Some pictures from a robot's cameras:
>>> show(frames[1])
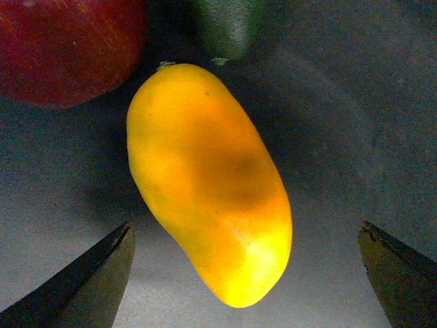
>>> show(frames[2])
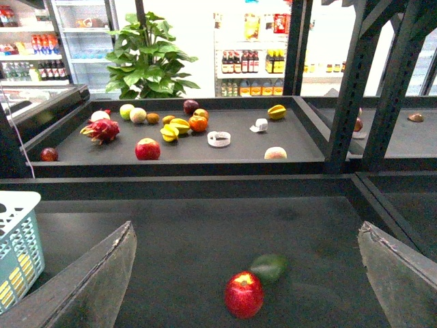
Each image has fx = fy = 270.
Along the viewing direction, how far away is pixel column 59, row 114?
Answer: 132.7 cm.
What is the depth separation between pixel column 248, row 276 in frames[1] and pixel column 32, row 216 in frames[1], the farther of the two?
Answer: 2.3 cm.
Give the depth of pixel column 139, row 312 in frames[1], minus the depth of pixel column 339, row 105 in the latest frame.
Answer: -60.4 cm.
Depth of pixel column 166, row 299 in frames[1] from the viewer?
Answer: 14.7 cm.
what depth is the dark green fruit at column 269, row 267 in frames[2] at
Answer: 56.9 cm.
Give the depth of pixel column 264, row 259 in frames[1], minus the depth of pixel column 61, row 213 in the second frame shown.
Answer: -67.8 cm.
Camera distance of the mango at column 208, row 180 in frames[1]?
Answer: 10.2 cm.
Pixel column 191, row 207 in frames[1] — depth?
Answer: 10.3 cm.
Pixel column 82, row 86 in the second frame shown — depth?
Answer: 156.7 cm.
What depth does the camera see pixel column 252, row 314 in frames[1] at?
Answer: 16.0 cm.
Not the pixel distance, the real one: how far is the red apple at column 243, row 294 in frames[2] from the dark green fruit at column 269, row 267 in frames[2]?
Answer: 9.7 cm.
